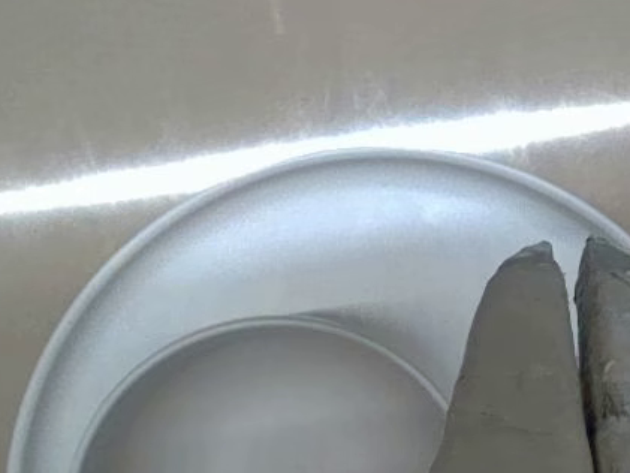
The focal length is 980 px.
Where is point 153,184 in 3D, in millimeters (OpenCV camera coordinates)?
(-52, -16, 343)

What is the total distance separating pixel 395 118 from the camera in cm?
33.9

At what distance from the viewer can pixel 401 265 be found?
333 mm

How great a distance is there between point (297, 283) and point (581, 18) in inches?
5.29

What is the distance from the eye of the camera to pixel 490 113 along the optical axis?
1.109ft

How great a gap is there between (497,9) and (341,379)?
0.452 ft

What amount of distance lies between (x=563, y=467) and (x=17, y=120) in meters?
0.284

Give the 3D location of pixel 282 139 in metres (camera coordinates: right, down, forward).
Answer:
(-0.009, -0.032, 0.341)

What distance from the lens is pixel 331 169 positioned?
33.1 centimetres

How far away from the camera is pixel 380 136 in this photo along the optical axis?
339 mm

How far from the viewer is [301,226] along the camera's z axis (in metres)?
0.334

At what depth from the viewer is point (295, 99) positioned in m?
0.341

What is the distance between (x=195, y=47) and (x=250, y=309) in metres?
0.089

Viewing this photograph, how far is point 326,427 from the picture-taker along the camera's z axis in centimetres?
33.4

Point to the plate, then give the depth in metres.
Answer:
(361,217), 0.333 metres
